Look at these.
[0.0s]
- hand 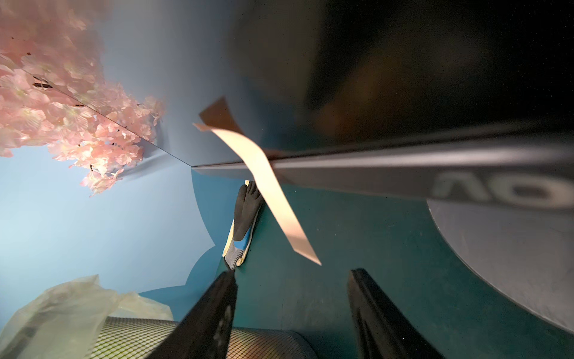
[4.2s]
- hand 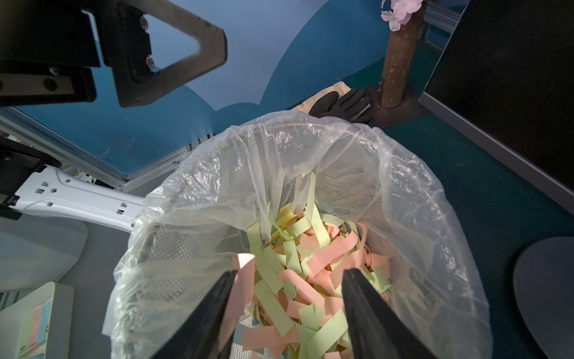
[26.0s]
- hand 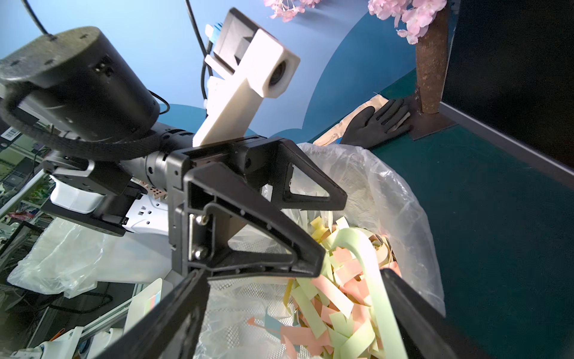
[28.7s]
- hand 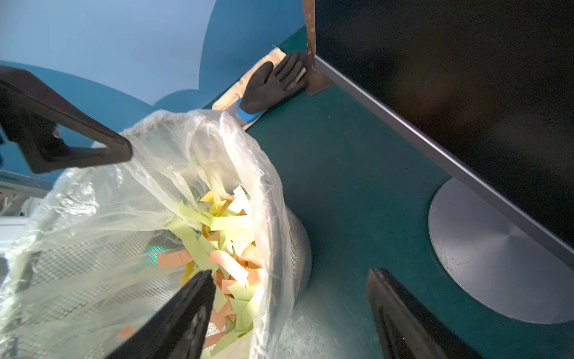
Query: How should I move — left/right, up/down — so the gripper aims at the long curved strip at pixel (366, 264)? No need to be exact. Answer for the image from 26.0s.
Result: 4 cm right, 0 cm up.
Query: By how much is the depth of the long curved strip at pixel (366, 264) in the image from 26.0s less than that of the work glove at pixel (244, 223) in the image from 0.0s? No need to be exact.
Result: 41 cm.
